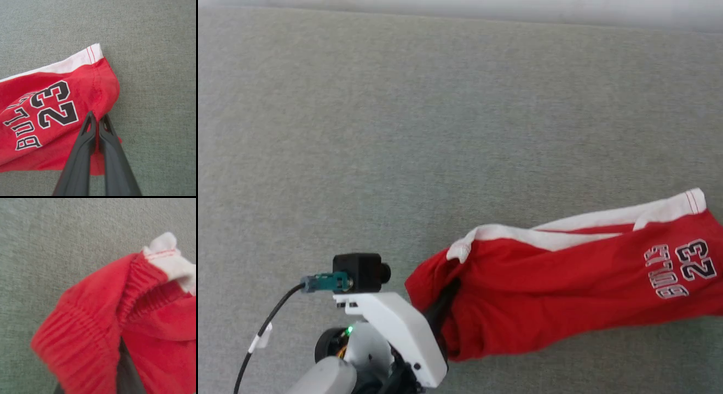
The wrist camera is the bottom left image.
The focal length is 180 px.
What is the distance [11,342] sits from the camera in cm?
10.5

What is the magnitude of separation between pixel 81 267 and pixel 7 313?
5.9 centimetres

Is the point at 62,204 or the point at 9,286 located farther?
the point at 62,204

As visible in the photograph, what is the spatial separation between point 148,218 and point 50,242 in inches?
4.55

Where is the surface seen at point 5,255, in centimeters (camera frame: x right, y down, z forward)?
(-5.5, -2.4, 10.9)

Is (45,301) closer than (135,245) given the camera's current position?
Yes

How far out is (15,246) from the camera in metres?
0.11

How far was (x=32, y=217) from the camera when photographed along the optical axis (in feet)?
0.40

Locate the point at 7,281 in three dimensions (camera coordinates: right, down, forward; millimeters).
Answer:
(-53, -9, 108)

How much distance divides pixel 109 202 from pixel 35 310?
0.378ft

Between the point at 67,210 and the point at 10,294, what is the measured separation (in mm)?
76

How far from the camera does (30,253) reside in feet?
0.39

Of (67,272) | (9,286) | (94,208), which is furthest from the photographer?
(94,208)

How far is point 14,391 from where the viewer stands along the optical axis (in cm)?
10.3

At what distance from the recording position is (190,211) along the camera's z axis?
254 millimetres

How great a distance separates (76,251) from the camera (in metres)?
0.14

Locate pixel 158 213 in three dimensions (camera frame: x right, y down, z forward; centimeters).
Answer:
(6.9, -9.4, 20.3)

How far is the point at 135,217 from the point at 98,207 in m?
0.04

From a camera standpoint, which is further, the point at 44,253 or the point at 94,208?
the point at 94,208

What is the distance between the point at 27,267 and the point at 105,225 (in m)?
0.08

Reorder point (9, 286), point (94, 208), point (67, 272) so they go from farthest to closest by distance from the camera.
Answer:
point (94, 208) > point (67, 272) > point (9, 286)

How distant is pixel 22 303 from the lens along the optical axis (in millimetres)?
110

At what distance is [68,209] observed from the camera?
13.9 centimetres
